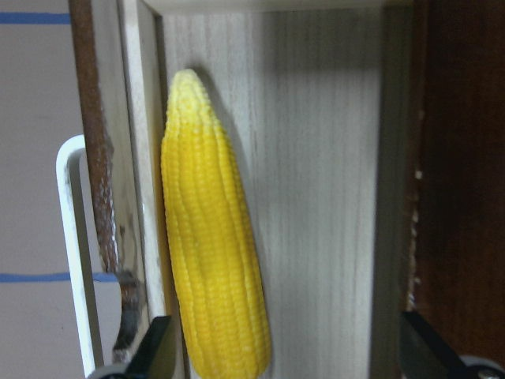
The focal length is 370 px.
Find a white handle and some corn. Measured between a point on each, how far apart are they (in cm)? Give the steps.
White handle: at (71, 151), depth ≈ 20.2 cm
Corn: at (213, 253), depth ≈ 20.4 cm
Gap in the image plane ≈ 9.6 cm
Depth gap = 20.4 - 20.2 = 0.2 cm
Total distance = √(gap in the image plane² + depth gap²) = √(9.6² + 0.2²) = 9.6 cm
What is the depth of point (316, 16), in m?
0.214
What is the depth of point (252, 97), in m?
0.221
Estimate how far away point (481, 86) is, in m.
0.157
